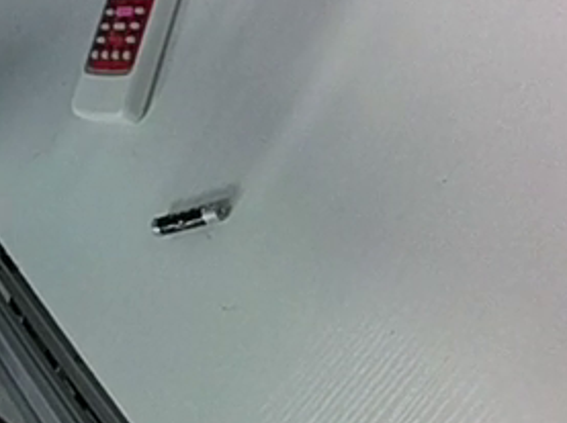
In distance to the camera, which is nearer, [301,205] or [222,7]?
[301,205]

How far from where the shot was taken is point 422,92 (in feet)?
1.024

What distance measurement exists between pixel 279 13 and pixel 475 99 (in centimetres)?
12.3

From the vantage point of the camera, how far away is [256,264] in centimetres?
33.8

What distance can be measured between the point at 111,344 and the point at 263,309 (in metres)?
0.100

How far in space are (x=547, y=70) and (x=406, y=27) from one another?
7.3cm

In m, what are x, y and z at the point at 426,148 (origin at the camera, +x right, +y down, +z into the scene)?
(0.063, -0.027, 0.305)

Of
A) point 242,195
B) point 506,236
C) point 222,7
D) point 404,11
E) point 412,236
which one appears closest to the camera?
point 506,236

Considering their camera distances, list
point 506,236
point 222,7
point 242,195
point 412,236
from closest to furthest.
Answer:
point 506,236, point 412,236, point 242,195, point 222,7

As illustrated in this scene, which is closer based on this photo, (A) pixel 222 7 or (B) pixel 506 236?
(B) pixel 506 236

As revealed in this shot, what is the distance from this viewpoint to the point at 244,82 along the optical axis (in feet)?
1.208

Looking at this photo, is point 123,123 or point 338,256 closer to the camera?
point 338,256

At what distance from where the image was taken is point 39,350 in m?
0.400

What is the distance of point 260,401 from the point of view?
0.318m

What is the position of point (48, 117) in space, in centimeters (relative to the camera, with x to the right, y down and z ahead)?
(-15.7, -6.4, 45.2)

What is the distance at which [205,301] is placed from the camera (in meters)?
0.348

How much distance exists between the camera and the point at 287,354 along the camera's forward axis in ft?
1.041

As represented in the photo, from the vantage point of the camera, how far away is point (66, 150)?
17.10 inches

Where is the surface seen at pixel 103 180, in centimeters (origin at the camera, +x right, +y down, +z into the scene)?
(-10.7, -1.8, 40.8)

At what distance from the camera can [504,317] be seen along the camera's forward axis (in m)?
0.270

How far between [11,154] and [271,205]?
227 millimetres

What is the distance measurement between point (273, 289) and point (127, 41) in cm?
17.6

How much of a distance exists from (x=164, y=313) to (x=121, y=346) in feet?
0.111
